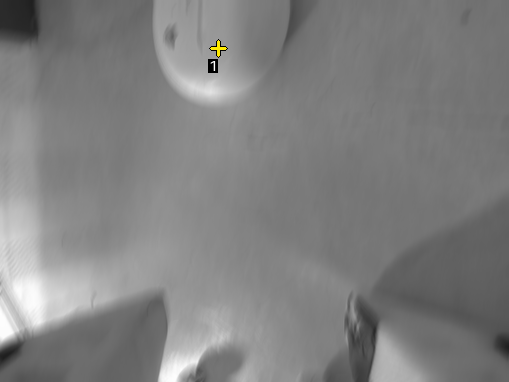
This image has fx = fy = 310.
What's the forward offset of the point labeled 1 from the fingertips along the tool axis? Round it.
The remaining forward travel before the fingers are even with the point labeled 1 is 3 cm.
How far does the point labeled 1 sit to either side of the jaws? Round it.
The lateral shift required before the jaws line up with the point labeled 1 is 1 cm to the left.
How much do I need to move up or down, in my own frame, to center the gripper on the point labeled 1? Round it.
Seen from the wrist camera, the point labeled 1 sits off the gripper axis vertically, at 7 cm up.
